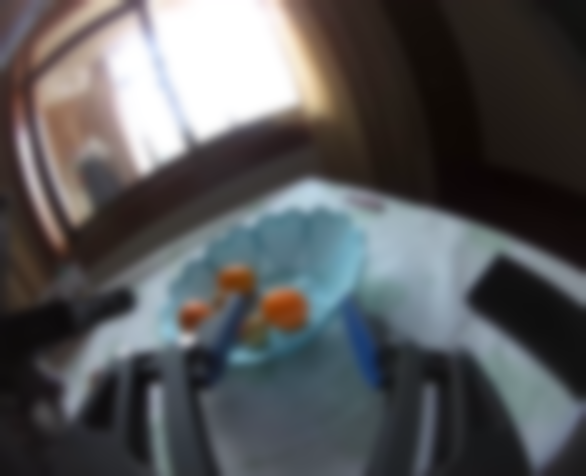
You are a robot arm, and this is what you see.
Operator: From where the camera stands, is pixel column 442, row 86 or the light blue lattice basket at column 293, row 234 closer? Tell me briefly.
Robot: That's the light blue lattice basket at column 293, row 234.
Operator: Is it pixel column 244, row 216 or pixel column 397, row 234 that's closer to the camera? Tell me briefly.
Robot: Pixel column 397, row 234 is closer.
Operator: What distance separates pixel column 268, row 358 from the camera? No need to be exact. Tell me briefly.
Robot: 0.12m or so.
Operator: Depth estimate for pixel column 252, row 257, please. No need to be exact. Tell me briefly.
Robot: Its depth is about 0.30m.
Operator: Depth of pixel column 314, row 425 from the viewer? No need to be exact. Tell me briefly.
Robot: Roughly 0.11m.
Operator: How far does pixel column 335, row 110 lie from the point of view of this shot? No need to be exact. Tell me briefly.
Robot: Its depth is about 0.72m.
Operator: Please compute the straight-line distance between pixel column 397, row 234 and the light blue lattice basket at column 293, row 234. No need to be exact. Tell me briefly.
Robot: About 0.13m apart.
